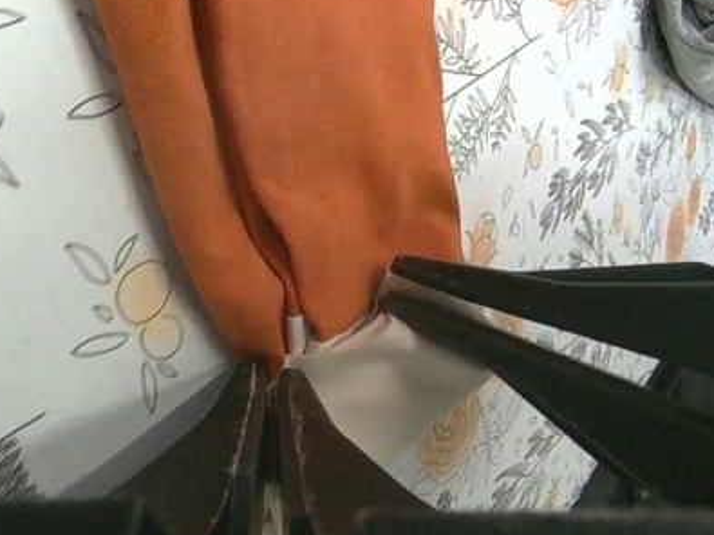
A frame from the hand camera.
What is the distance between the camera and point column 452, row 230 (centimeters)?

The depth is 18.3cm.

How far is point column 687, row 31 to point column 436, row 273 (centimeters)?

Just about 23.8cm.

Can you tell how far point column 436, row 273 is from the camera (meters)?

Roughly 0.161m from the viewpoint.

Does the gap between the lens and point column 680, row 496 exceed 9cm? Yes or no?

yes

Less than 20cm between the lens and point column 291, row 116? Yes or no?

yes

